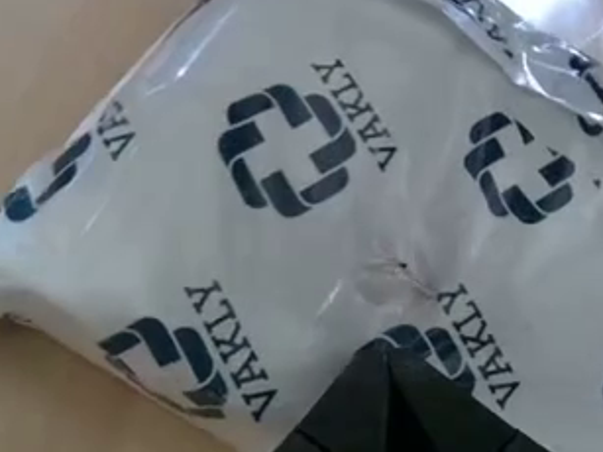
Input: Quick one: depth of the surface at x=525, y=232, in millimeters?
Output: 123 millimeters.
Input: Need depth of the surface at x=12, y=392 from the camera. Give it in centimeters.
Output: 11 centimeters.
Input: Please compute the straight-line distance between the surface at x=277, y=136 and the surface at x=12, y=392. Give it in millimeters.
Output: 67 millimeters.
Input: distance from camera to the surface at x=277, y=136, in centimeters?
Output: 12 centimeters.
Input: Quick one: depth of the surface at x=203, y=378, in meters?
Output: 0.11 meters.
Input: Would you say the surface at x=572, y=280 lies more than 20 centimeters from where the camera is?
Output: No.
